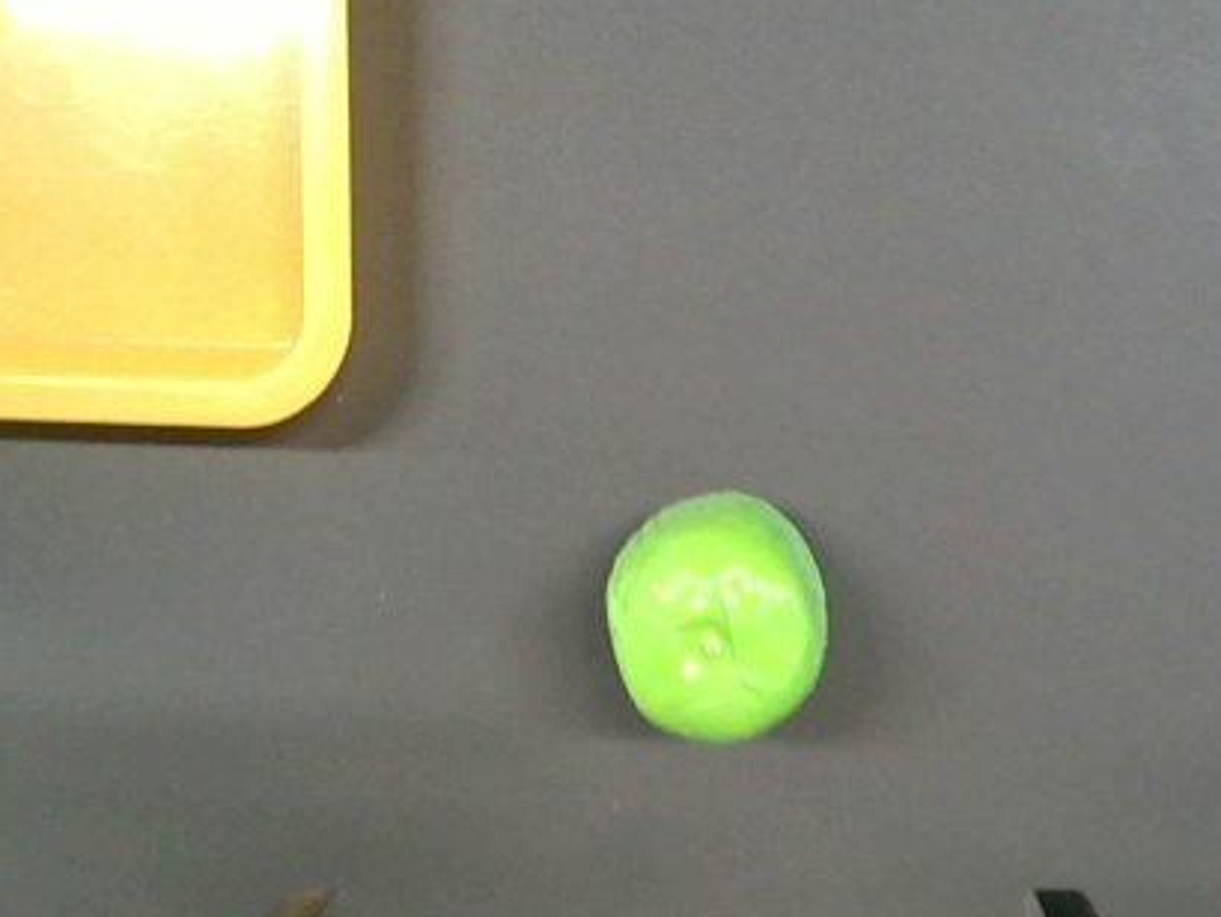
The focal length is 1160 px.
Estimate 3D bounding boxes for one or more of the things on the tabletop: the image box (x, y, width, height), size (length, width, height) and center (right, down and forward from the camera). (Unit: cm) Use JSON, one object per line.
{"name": "green ball", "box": [608, 491, 220, 250], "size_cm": [7.1, 6.3, 6.8], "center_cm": [3.5, 4.7, 36.5]}

